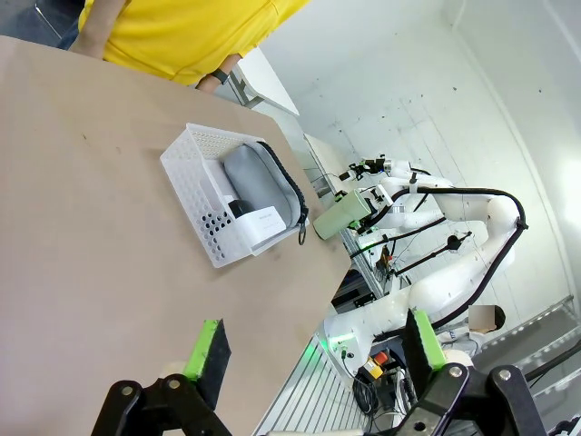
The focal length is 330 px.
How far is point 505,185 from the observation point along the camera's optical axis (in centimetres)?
291.6

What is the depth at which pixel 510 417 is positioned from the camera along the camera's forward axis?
6.4 cm

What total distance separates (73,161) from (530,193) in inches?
147.19

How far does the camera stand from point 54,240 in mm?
262

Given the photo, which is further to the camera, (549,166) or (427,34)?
(427,34)

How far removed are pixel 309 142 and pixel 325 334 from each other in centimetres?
135.2

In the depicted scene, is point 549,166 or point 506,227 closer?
point 506,227

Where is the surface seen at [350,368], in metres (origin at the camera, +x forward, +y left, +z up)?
(0.959, -0.190, -0.457)

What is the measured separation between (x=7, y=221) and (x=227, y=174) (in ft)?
1.463

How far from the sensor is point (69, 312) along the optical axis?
245 millimetres

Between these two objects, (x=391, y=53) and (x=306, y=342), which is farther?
(x=391, y=53)

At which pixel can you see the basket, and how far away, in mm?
[195,195], 456 mm

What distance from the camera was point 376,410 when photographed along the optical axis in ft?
3.244

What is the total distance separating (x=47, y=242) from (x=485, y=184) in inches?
140.60

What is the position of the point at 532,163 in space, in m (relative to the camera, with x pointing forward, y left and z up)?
(2.740, -2.509, 0.612)

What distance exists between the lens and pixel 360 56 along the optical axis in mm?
3245

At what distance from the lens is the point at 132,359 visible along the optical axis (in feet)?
0.922

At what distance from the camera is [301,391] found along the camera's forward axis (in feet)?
2.420
